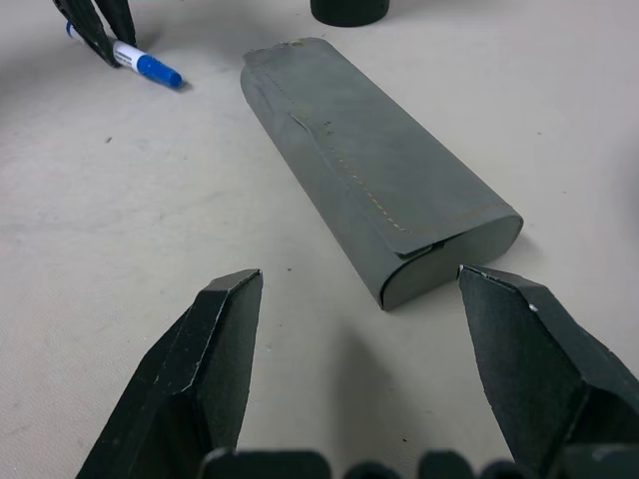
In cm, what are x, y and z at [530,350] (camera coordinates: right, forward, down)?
(3.9, 7.1, 2.0)

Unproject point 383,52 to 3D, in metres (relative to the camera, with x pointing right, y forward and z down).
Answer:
(0.048, 0.266, -0.127)

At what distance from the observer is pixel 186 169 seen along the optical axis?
0.204 metres

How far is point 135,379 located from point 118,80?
26.8cm

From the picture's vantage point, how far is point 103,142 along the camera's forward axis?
0.225m

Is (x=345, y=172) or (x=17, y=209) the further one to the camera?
(x=17, y=209)

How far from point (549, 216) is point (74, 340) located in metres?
0.198

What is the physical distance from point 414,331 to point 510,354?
63 mm

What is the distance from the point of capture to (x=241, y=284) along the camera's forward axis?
86mm

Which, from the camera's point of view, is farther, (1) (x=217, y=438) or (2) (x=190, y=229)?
(2) (x=190, y=229)

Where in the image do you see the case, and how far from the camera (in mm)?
(370, 190), 144 mm

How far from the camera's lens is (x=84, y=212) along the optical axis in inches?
7.45

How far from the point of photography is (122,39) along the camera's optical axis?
0.276m

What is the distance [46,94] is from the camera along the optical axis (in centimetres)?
26.4

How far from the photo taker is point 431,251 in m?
0.126

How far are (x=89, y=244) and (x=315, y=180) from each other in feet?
0.346

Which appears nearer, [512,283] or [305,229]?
[512,283]

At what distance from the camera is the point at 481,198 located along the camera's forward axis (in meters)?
0.138
